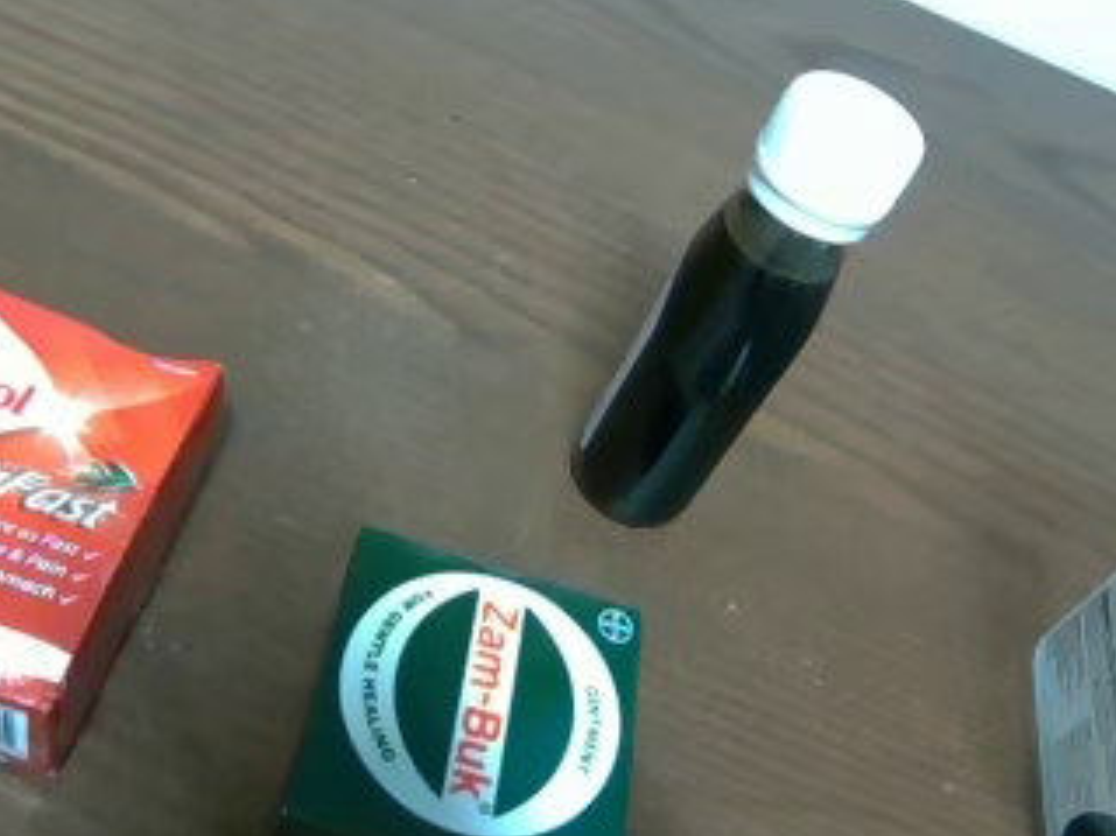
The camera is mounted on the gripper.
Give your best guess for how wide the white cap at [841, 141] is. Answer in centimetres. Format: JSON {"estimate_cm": 2.9}
